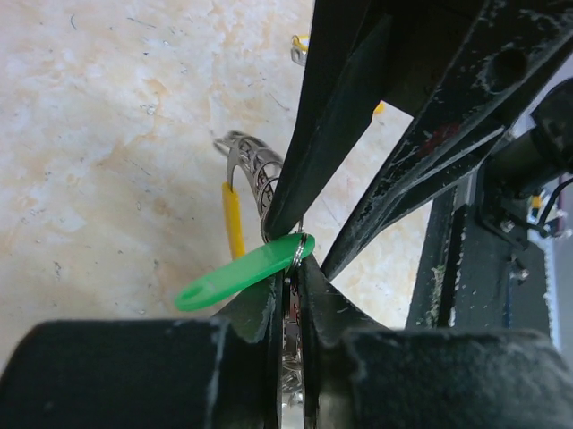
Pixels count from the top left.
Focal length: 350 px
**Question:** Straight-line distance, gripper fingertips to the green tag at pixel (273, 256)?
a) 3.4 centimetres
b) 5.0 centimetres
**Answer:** a

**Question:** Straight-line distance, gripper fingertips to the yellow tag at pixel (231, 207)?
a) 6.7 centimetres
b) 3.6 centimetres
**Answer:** a

